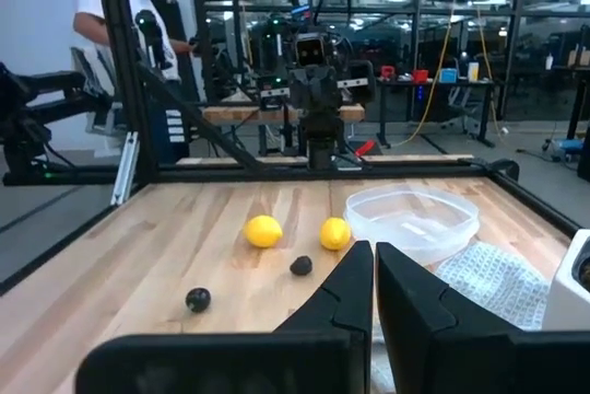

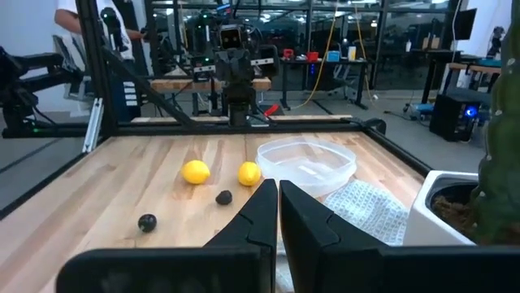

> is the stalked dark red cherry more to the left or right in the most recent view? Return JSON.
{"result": "left"}
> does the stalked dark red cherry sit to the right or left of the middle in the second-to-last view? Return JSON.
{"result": "left"}
